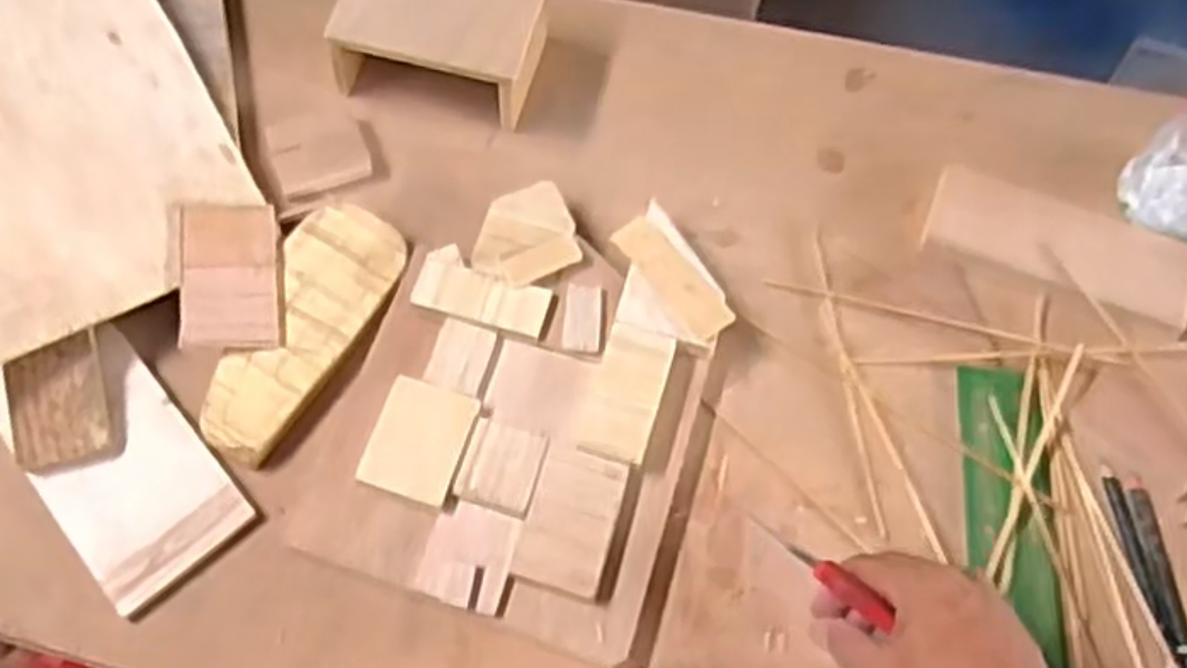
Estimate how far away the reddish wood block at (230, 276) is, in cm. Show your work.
Edge pixels: (230, 205), (230, 349)
Real size ≈ 8.8 cm
Apparent size = 349 - 205 = 144 px
Focal length ≈ 1070 px
Depth = focal length · real size / apparent size = 1070 · 8.8 / 144 = 65.4 cm
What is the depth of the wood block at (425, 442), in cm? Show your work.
Edge pixels: (438, 386), (395, 494)
Real size ≈ 6.6 cm
Apparent size = √((438 - 395)² + (494 - 386)²) = 116 px
Depth = focal length · real size / apparent size = 1070 · 6.6 / 116 = 60.9 cm
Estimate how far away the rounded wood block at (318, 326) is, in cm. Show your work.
Edge pixels: (377, 216), (214, 449)
Real size ≈ 17.5 cm
Apparent size = √((377 - 214)² + (449 - 216)²) = 284 px
Depth = focal length · real size / apparent size = 1070 · 17.5 / 284 = 65.9 cm
